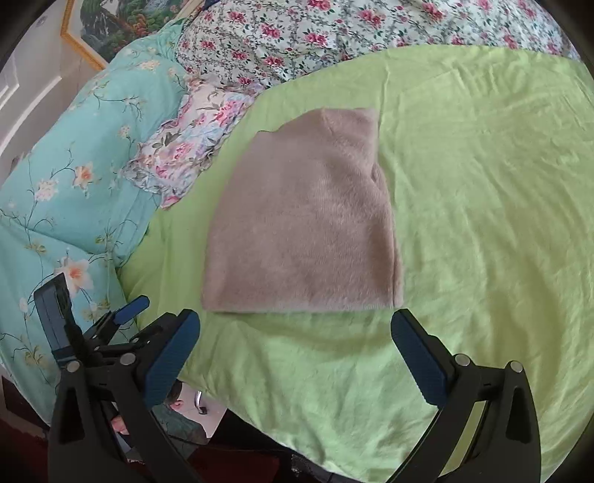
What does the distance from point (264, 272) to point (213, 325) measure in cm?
12.9

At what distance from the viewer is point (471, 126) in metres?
0.210

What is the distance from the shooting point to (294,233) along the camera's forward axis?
0.216 m

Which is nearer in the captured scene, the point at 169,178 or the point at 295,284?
the point at 295,284

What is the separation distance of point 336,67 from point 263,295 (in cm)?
52.3

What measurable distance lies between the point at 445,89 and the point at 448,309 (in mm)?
344

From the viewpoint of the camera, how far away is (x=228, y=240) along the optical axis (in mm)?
256

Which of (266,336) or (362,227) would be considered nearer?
(362,227)

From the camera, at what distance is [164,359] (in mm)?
68

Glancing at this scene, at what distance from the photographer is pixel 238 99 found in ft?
1.884

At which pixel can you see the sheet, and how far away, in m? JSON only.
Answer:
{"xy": [482, 185], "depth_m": 0.176}

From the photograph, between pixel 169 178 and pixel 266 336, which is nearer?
pixel 266 336

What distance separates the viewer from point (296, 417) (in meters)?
0.167

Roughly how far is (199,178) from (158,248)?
0.731ft

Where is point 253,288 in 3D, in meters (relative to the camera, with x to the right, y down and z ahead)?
(-0.041, 0.044, 0.222)

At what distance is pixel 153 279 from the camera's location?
42.9 cm

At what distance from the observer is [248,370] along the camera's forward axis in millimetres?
217

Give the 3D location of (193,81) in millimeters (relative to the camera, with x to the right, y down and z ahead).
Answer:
(-337, -542, 563)

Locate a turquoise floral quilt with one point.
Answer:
[74, 178]
